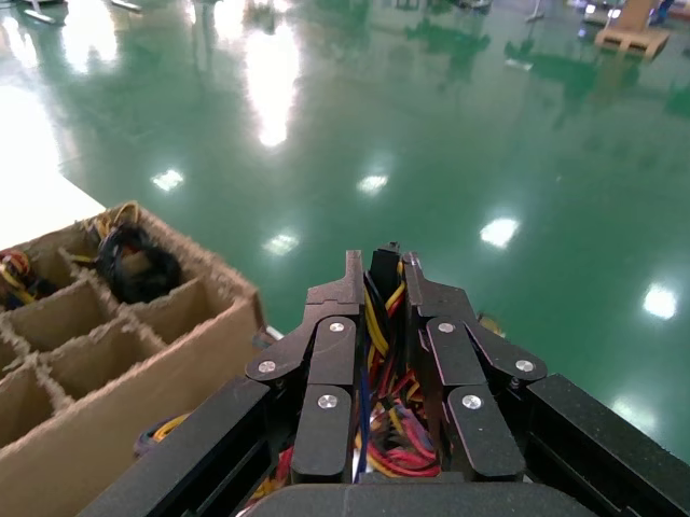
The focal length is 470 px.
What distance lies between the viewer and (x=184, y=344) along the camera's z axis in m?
0.441

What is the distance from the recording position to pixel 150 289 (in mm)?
557

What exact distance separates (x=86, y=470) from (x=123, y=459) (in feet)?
0.111

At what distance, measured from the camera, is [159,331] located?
0.524 meters

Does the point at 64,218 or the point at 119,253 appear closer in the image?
the point at 119,253

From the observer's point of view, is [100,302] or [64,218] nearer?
[100,302]

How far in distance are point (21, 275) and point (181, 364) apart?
0.223m

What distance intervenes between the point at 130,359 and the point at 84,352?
50 mm

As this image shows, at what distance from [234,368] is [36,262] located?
27.7 centimetres

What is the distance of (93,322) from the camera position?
55.3 cm

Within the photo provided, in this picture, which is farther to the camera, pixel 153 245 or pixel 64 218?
pixel 64 218

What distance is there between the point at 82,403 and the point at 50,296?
175mm

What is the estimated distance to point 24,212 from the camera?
41.07 inches

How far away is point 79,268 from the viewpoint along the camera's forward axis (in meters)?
0.558

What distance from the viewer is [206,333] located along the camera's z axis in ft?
1.496

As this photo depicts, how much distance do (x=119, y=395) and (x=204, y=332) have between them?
0.091 m

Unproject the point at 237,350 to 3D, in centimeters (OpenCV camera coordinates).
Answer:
(-11.2, 9.7, 49.3)

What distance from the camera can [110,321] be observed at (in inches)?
19.02

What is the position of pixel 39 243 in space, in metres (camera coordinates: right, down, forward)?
(-0.361, -0.017, 0.556)

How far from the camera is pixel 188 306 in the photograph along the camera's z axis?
54.2 centimetres

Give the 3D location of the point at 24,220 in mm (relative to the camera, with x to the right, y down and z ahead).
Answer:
(-696, -83, 1022)
